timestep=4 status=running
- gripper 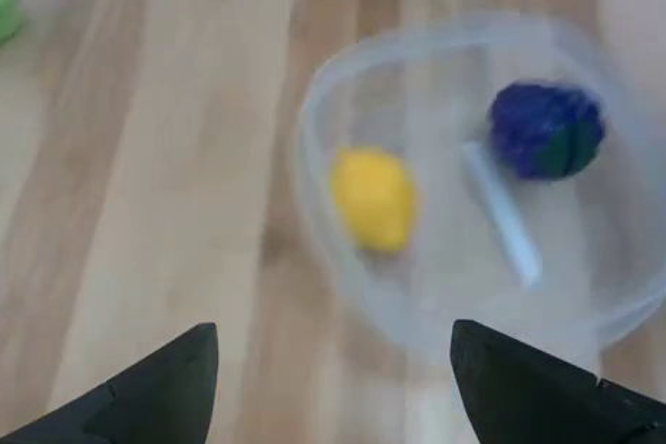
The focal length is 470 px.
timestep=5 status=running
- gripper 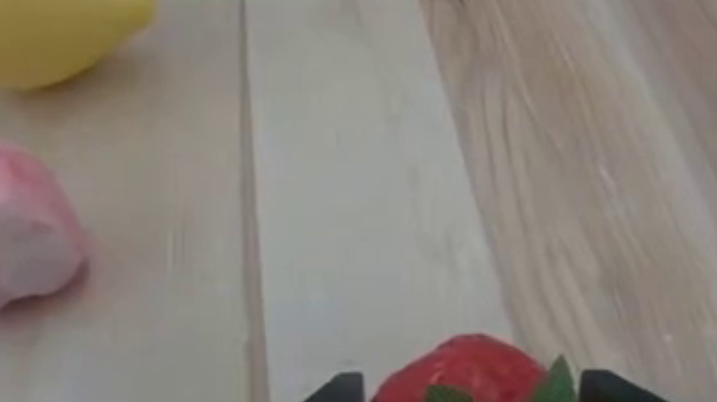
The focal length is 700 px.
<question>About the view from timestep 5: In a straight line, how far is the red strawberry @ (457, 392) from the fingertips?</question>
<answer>1.0 in away.</answer>
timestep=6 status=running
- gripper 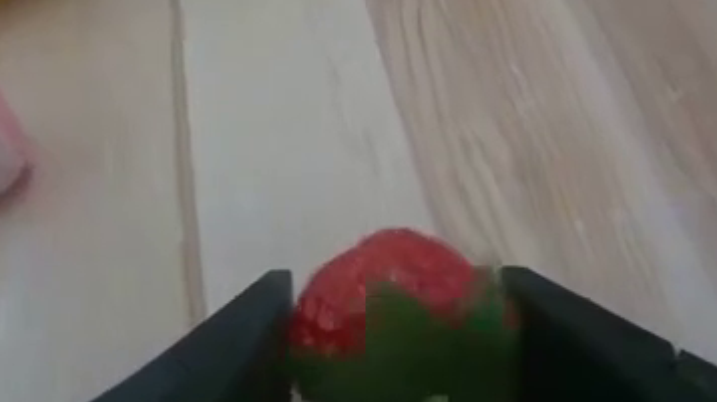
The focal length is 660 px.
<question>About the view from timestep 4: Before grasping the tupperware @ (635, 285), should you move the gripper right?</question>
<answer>Yes</answer>
